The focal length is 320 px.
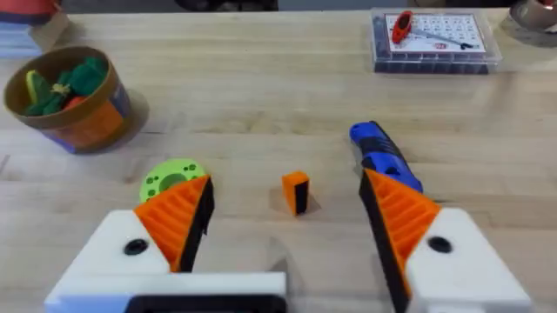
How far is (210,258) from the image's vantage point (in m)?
0.387

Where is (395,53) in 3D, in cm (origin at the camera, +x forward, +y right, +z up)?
(50.8, 18.1, 15.8)

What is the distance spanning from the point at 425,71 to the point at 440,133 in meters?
0.122

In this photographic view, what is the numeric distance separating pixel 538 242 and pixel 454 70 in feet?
0.921

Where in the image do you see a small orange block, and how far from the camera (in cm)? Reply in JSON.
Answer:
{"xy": [296, 191], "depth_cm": 34.7}

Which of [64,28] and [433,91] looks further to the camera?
[64,28]

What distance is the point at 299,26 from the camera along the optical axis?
0.615 meters

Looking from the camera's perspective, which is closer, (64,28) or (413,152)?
(413,152)

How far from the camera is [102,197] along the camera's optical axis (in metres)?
0.436

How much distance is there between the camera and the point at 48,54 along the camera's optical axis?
1.495ft

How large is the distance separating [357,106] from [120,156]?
14.43 inches

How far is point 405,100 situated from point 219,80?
307 millimetres

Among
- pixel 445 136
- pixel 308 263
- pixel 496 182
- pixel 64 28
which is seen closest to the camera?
pixel 308 263

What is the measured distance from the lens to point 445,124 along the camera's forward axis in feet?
1.549

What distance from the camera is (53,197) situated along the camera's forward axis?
0.439 meters

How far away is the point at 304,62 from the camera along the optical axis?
55.9 cm

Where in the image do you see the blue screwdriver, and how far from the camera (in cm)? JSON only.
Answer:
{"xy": [383, 158], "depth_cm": 40.6}

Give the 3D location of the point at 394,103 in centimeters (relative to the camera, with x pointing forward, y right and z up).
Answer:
(49.8, 17.6, 7.7)

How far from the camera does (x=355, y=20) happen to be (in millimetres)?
615
